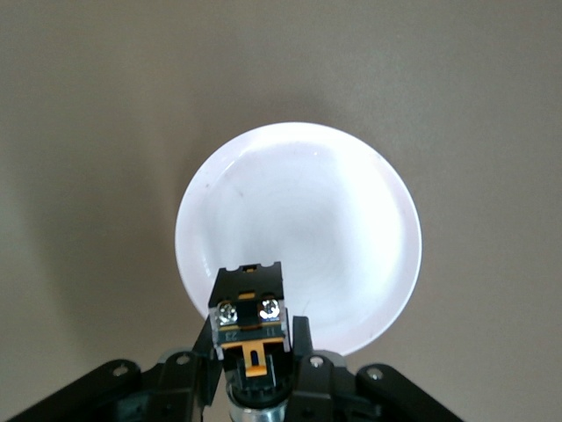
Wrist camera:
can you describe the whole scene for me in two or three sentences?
a round white plate with nothing on it sits on a plain grayish-brown surface. a black gripper with some orange parts and metal screws reaches in from the bottom and overlaps the plate's lower edge. there's a soft shadow on the left side of the surface.

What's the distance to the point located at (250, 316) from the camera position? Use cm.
Around 12.3 cm

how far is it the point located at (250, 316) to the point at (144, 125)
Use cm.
Around 21.0 cm

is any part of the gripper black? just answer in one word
yes

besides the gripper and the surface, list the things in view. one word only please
plate

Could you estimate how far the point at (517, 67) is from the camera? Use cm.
Around 22.9 cm

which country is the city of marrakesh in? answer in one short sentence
marrakesh is in morocco.

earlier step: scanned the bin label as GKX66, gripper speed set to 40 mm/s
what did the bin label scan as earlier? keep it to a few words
it was GKX66

